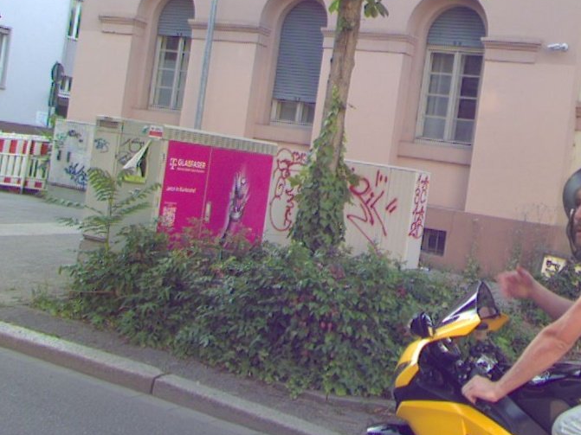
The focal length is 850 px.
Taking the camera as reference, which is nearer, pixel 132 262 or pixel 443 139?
pixel 132 262

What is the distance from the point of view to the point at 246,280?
6.11 meters

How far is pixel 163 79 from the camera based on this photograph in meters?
15.9

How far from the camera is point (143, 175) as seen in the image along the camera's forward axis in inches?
307

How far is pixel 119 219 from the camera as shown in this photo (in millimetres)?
6824

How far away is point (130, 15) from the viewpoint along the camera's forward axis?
15421 millimetres

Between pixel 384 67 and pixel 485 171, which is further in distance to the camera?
pixel 384 67

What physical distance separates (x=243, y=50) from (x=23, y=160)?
18.1 feet

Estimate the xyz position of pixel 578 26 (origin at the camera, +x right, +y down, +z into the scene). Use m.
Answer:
(3.85, -2.47, 10.92)

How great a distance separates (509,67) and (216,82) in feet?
16.6

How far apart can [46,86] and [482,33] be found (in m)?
20.2

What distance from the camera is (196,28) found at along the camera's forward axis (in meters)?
14.5

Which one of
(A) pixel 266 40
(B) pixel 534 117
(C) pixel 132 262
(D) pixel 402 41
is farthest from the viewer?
(A) pixel 266 40

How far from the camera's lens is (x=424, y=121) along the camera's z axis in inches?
508

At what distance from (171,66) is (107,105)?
128 cm

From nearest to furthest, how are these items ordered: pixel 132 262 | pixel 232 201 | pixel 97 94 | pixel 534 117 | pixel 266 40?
pixel 132 262 → pixel 232 201 → pixel 534 117 → pixel 266 40 → pixel 97 94

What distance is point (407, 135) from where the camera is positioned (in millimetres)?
12644

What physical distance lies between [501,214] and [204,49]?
19.3 feet

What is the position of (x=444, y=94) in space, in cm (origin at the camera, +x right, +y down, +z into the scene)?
(239, -184, 1295)

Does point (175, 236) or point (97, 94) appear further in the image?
point (97, 94)

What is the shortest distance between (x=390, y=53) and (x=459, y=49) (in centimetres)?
103

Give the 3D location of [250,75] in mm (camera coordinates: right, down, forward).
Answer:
(-613, -2212, 13950)

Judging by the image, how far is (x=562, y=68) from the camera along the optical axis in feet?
36.3
